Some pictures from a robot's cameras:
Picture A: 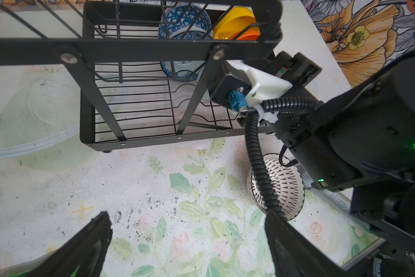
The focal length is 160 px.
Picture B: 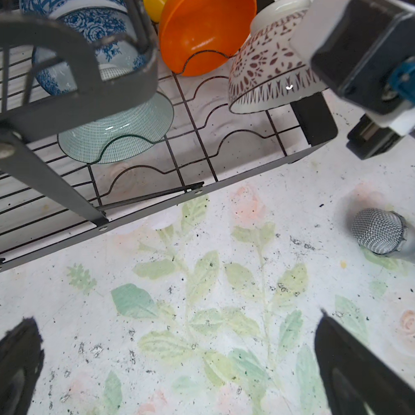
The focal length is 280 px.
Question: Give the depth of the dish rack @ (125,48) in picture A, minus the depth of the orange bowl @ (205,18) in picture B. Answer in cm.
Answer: -22.5 centimetres

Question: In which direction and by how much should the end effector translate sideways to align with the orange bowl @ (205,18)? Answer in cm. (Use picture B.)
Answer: right: 3.4 centimetres

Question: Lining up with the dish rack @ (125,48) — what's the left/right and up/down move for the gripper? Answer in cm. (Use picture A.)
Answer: left: 3.8 centimetres / up: 8.7 centimetres

